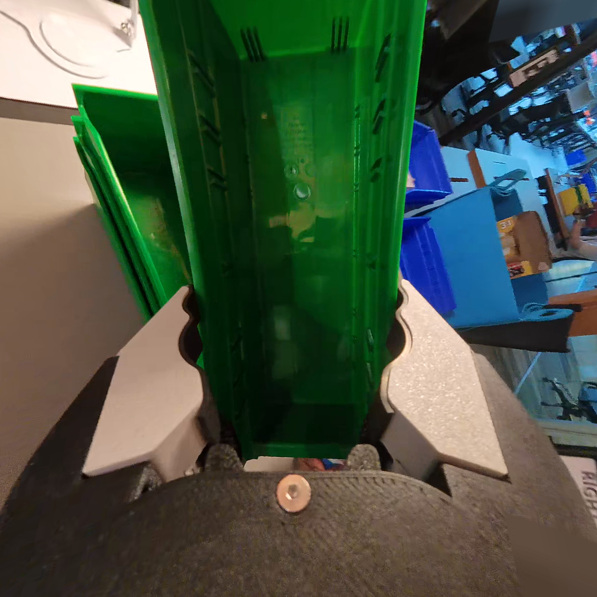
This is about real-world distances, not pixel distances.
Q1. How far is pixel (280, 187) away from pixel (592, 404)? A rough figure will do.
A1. 581 cm

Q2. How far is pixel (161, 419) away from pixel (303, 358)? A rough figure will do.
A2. 15 cm

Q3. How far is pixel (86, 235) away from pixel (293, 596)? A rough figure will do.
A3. 39 cm

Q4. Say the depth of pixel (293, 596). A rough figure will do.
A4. 4 cm

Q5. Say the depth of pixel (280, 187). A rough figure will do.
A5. 19 cm

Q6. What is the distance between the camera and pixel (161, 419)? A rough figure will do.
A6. 7 cm

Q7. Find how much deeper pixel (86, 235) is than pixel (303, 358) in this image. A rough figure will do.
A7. 11 cm

